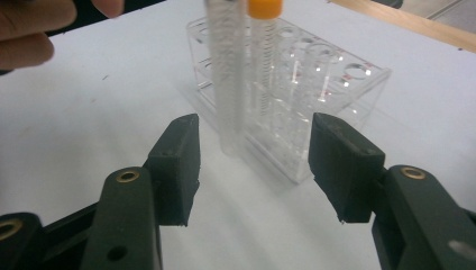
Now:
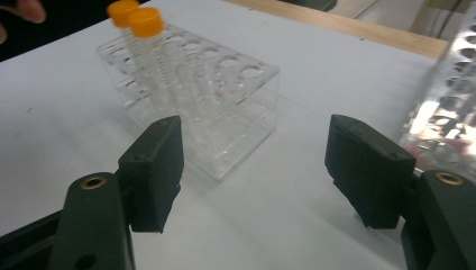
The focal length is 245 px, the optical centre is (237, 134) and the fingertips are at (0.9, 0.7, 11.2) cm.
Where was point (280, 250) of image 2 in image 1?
out of view
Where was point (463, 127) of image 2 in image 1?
out of view
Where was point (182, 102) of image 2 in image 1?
[277, 93]
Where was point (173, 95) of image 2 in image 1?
[267, 84]
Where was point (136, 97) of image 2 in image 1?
[213, 79]
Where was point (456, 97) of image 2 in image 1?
out of view
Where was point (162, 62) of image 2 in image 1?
[268, 48]
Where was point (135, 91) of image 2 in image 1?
[212, 73]
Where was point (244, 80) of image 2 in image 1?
[350, 80]
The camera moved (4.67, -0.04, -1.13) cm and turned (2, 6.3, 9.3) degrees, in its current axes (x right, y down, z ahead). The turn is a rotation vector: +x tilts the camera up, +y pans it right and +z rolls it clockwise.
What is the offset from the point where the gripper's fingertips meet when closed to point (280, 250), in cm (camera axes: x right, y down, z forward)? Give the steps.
Same point in image 1: out of view, so can't triangulate
Estimated depth: about 17.1 cm
Right of the camera = (x - centre x) * depth / focal length = (280 - 237) * 17.1 / 245 = 3.0 cm
Down from the camera = (y - centre y) * depth / focal length = (250 - 134) * 17.1 / 245 = 8.1 cm
From the fingertips = (right, down, depth) - fingertips = (3.0, 8.1, 17.1) - (0.9, 0.7, 11.2) = (2.1, 7.4, 5.9) cm
If I closed now, would that point be between the fingertips? no
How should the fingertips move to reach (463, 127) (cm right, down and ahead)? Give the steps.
Same point in image 1: out of view, so can't triangulate
Estimated depth: about 13.9 cm
Right of the camera = (x - centre x) * depth / focal length = (463 - 237) * 13.9 / 245 = 12.8 cm
Down from the camera = (y - centre y) * depth / focal length = (127 - 134) * 13.9 / 245 = -0.4 cm
From the fingertips = (right, down, depth) - fingertips = (12.8, -0.4, 13.9) - (0.9, 0.7, 11.2) = (11.9, -1.1, 2.7) cm
If I closed now, would that point be between the fingertips? no
